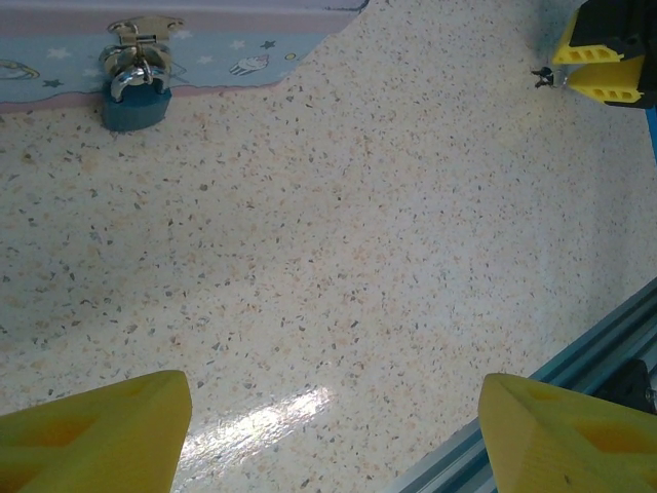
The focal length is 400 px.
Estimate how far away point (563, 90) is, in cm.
37.6
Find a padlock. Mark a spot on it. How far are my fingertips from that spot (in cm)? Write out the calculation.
Where the fingertips would meet: pixel (333, 392), depth ≈ 9.3 cm
Padlock: pixel (136, 98), depth ≈ 15.2 cm
Ahead = object depth - fingertip depth = 15.2 - 9.3 = 5.9 cm
Right of the fingertips ≈ -7.5 cm
Down from the fingertips ≈ -9.1 cm
Total distance = √(ahead² + right² + down²) = √(5.9² + (-7.5)² + (-9.1)²) = 13.2 cm
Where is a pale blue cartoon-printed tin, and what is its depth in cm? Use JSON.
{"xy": [51, 63], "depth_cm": 12.6}
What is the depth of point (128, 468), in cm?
6.8
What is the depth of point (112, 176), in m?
0.169
